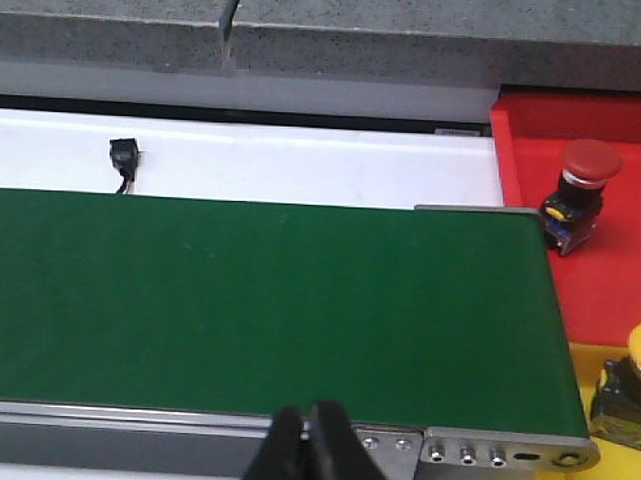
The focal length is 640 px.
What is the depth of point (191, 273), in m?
0.36
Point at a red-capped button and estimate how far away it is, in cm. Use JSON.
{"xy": [593, 161], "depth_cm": 41.3}
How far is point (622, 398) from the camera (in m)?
0.34
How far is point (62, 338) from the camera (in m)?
0.34
